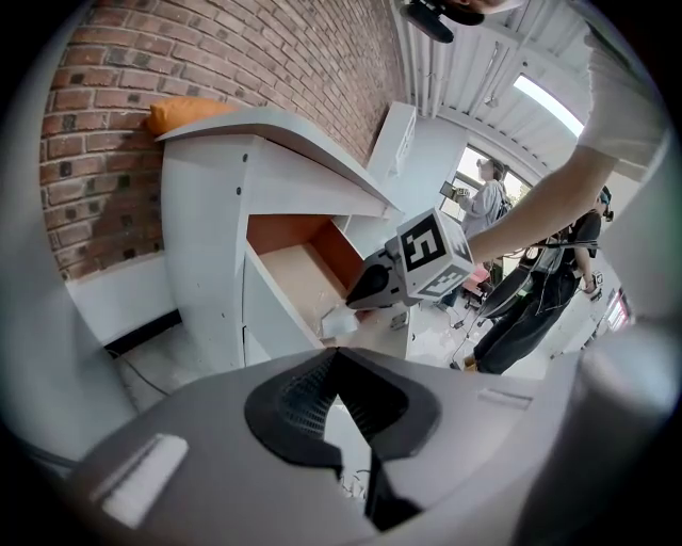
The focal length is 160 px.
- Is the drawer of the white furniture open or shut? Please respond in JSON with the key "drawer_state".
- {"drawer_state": "open"}
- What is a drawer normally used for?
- Storing items
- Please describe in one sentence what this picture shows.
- A fisheye view shows a gripper in front of a white piece of furniture against a brick wall, with a person's arm reaching towards it and other people standing in the background.
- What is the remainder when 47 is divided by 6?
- The remainder is 5.
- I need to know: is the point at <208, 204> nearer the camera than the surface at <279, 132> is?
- No.
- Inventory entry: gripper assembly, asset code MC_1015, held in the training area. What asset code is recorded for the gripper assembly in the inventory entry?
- MC_1015
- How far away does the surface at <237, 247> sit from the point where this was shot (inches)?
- 6.5 inches.
